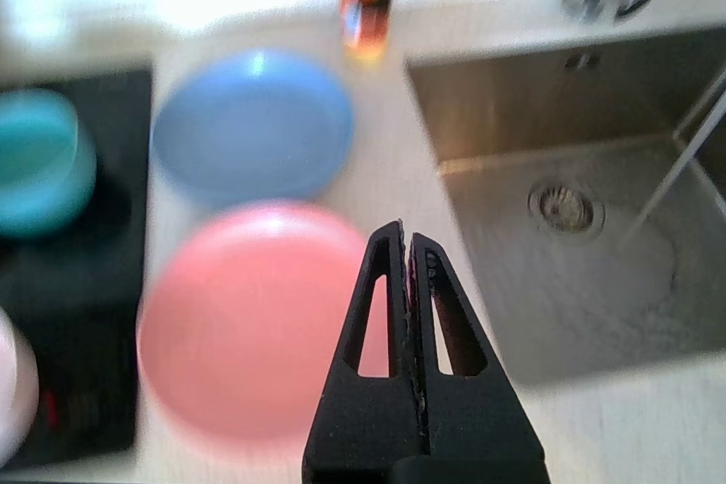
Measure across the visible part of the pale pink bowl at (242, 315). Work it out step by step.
Physical span ~ 20.1 cm
Opposite edges: (204, 437), (278, 203)
Span in the image = sqrt((278 - 204)**2 + (437 - 203)**2) = 245 px
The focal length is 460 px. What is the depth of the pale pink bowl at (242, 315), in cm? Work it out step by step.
Distance from the camera = focal length * physical span / span in the image = 460 * 20.1 / 245 = 37.7 cm
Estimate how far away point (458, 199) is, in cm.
71.7
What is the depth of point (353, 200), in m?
0.45
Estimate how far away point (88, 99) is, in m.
0.50
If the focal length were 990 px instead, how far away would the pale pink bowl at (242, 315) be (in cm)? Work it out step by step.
Distance from the camera = focal length * physical span / span in the image = 990 * 20.1 / 245 = 81.2 cm
